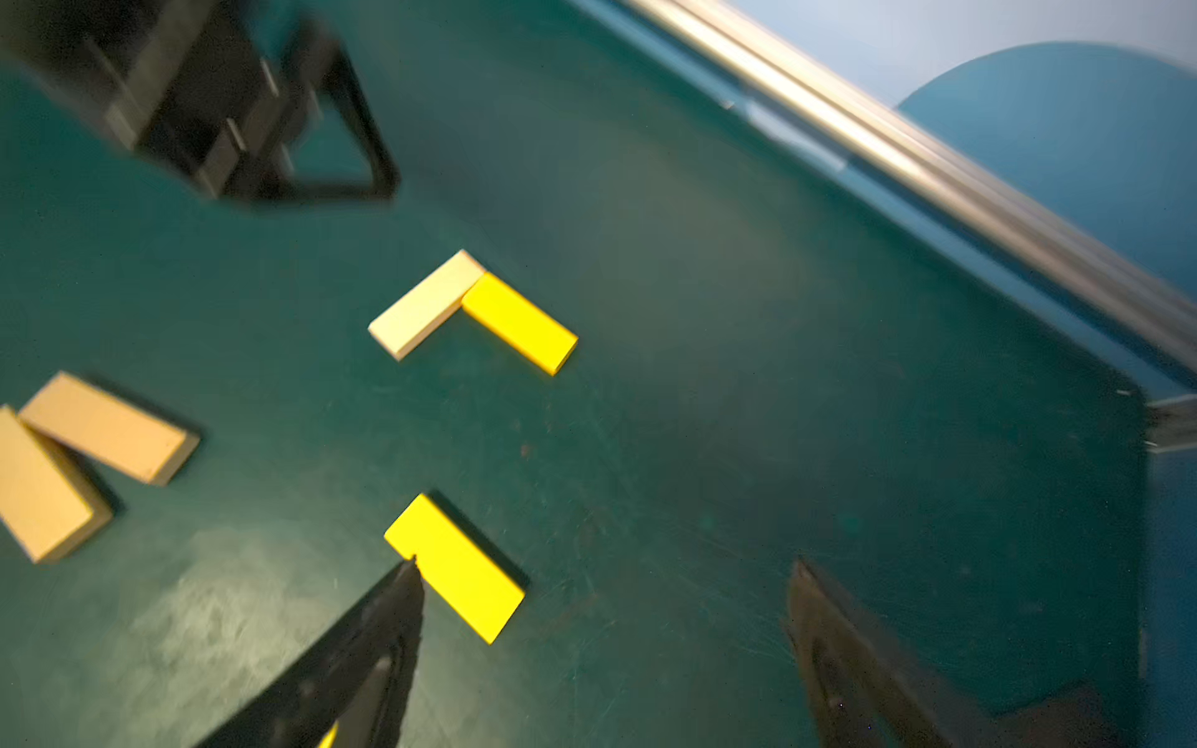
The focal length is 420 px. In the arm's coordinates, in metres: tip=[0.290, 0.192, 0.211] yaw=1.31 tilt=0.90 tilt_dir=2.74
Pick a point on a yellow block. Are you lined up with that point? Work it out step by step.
Yellow block: at (463, 575)
Where the gripper would land if lowered vertically: (544, 575)
Error right in the image ≈ -0.053 m
Error up in the image ≈ 0.000 m
Image right, in the arm's axes = (cos(yaw), sin(yaw)) = (cos(1.31), sin(1.31)) = (0.258, 0.966)
Image up, in the arm's axes = (-sin(yaw), cos(yaw)) = (-0.966, 0.258)
Move = error right * image right + error up * image up = -0.053 * (0.258, 0.966) + 0.000 * (-0.966, 0.258) = (-0.014, -0.051) m
Target = tip + move = (0.290, 0.192) + (-0.014, -0.051) = (0.276, 0.141) m
Distance to move = sqrt((-0.014)^2 + (-0.051)^2) = 0.053 m
Lined up (within 0.02 m)? 0.053 >= 0.02, so no
